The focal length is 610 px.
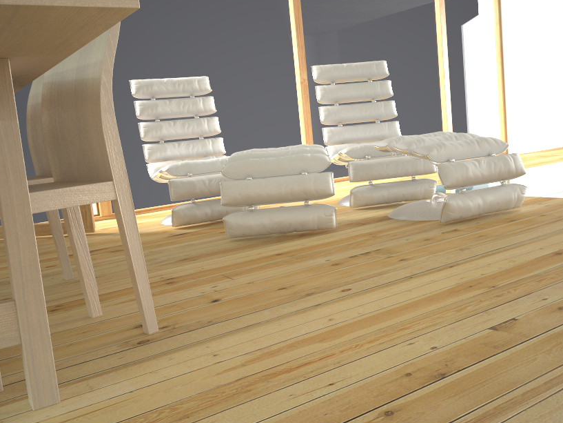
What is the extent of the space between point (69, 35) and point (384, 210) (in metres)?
2.78

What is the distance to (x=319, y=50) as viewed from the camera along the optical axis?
18.1 feet

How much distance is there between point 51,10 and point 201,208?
113 inches

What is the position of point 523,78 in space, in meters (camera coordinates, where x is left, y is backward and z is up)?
(-2.81, -6.95, 1.54)

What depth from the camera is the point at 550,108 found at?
23.9 feet

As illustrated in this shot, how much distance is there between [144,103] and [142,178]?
67cm

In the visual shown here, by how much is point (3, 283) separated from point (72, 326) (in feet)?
2.96

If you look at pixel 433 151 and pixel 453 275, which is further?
pixel 433 151

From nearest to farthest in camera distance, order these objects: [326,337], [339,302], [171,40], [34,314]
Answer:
[34,314] → [326,337] → [339,302] → [171,40]

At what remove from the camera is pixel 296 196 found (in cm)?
302

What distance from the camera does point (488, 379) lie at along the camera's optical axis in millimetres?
1209

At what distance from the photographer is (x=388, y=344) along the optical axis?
1.45m

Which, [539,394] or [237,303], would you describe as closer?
[539,394]

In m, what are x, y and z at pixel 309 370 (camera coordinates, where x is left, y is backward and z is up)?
(-0.06, -1.35, -0.35)

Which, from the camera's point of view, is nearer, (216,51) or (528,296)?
(528,296)

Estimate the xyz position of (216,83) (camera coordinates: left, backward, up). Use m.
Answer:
(0.52, -4.97, 1.03)

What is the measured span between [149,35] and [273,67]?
3.68ft

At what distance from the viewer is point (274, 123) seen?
529 centimetres

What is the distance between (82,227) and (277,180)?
127cm

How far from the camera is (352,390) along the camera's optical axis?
1225mm

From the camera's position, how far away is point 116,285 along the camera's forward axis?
238cm

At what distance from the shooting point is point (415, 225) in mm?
3020

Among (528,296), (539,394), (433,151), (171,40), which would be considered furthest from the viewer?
(171,40)
